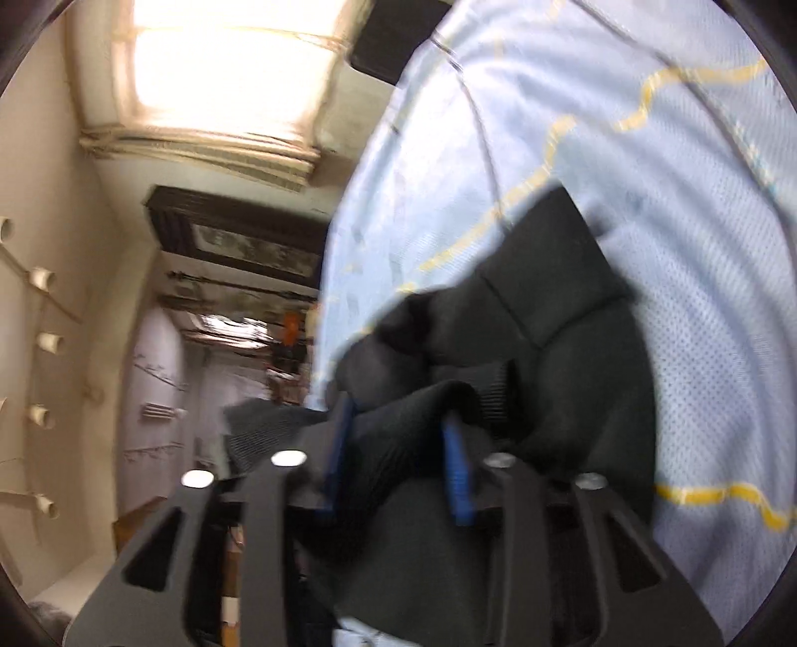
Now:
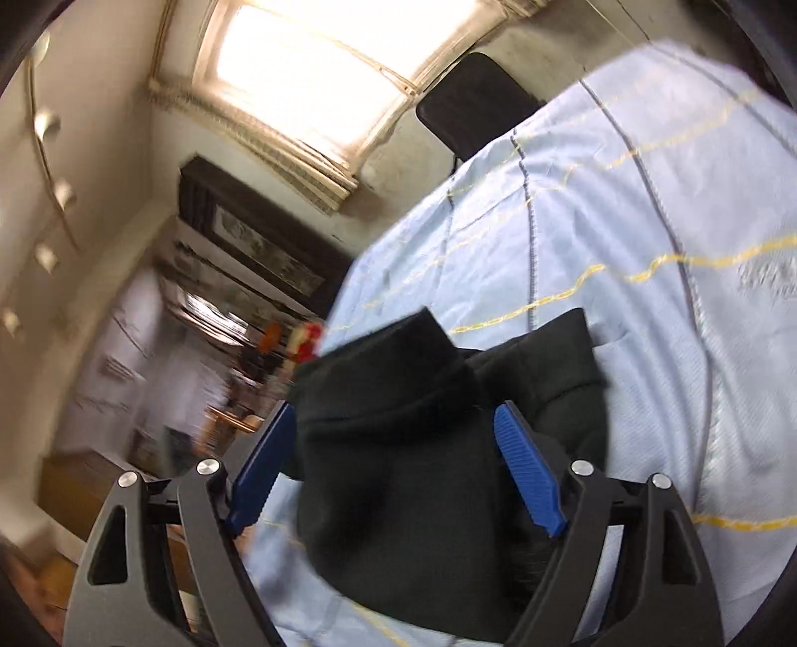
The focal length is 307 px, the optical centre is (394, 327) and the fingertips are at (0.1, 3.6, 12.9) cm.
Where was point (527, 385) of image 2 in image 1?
[510, 324]
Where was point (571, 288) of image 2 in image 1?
[540, 166]
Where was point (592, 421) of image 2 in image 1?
[620, 368]
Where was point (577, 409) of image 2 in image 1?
[591, 353]
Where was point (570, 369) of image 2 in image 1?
[566, 286]
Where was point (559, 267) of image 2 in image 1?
[519, 146]
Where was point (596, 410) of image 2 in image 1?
[622, 346]
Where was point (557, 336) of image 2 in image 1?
[536, 240]
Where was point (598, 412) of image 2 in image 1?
[628, 347]
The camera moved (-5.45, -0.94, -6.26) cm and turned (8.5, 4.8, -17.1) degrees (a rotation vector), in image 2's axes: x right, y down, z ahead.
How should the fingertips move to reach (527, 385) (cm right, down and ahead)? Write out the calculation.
Same point in image 1: (510, 324)
Lens distortion: too large to triangulate
Depth ≈ 18.4 cm
Right of the camera ≈ 8.6 cm
Down from the camera ≈ 3.8 cm
From the fingertips = (right, down, depth) - fingertips = (8.6, 3.8, 18.4) - (0.1, 3.6, 12.9) = (8.5, 0.2, 5.5) cm
Would closing now pinch that exact spot? no
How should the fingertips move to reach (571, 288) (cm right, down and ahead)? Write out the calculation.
Same point in image 1: (540, 166)
Lens distortion: noticeable, but triangulation still works here
Corrected for the turn = (540, 166) rotated by (-8.5, -4.8, 17.1) degrees = (534, 265)
Parallax in x = 534 - 571 = -37 px
Pixels from centre = 534 - 394 = 140 px
Depth = (focal length × move right - pixels from centre × move ahead) / parallax = (307 × (-5.45) - 140 × (-6.26)) / (-37) = (-1673.15 - (-876.4)) / (-37) = -796.75 / (-37) = 21.5 cm
Right of the camera ≈ 14.1 cm
Down from the camera ≈ -3.1 cm
From the fingertips = (right, down, depth) - fingertips = (14.1, -3.1, 21.5) - (0.1, 3.6, 12.9) = (14.0, -6.7, 8.6) cm
Would closing now pinch that exact spot? no
